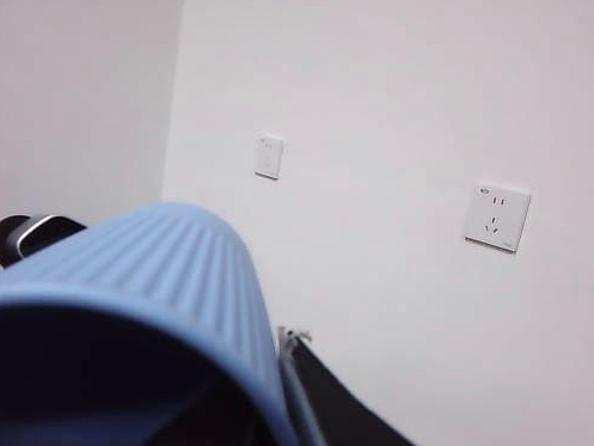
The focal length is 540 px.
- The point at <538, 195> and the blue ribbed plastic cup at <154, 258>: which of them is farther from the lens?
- The point at <538, 195>
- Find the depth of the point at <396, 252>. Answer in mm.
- ~927 millimetres
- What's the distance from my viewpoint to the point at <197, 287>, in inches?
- ~4.1 inches
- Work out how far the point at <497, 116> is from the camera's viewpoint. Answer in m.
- ~0.806 metres
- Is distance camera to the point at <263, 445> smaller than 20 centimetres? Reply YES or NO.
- YES
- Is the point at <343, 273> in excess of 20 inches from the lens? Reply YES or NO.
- YES
